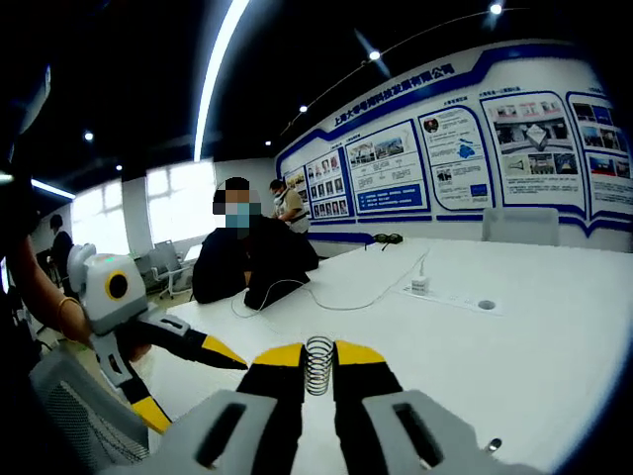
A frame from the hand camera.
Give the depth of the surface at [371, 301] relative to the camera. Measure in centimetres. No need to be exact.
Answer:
47 centimetres
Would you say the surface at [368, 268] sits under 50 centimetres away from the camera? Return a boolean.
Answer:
false
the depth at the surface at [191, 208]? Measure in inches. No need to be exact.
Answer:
152 inches
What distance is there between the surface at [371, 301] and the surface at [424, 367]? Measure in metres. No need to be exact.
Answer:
0.25 metres
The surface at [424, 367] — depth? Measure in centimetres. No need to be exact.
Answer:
23 centimetres
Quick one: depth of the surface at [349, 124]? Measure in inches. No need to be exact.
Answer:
103 inches
